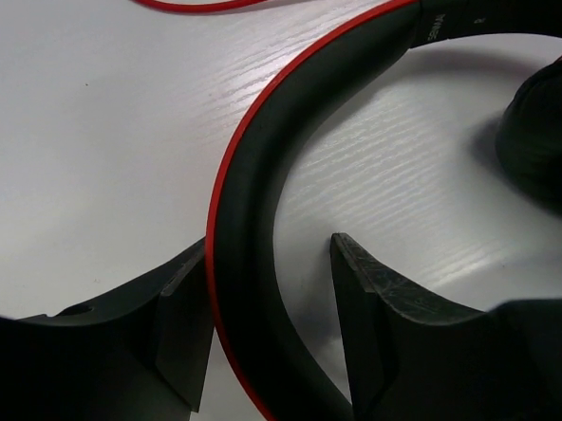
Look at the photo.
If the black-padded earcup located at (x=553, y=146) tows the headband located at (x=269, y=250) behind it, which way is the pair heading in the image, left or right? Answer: right
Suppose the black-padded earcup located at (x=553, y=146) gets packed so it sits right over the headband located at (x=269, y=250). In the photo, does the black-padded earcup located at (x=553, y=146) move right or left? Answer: left
